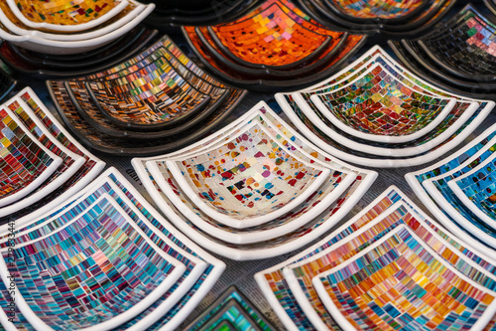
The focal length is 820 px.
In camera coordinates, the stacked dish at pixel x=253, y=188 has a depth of 92 cm.
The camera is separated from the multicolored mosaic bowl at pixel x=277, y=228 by 82 cm.
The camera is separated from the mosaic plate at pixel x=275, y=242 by 83 cm.
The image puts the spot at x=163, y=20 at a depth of 111 cm.
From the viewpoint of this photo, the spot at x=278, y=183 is 92 cm away.
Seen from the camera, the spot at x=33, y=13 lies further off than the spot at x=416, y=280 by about 23 cm.
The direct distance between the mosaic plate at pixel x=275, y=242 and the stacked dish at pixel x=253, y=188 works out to 11 cm.
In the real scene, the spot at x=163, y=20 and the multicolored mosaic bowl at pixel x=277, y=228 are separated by 41 cm, point to point.
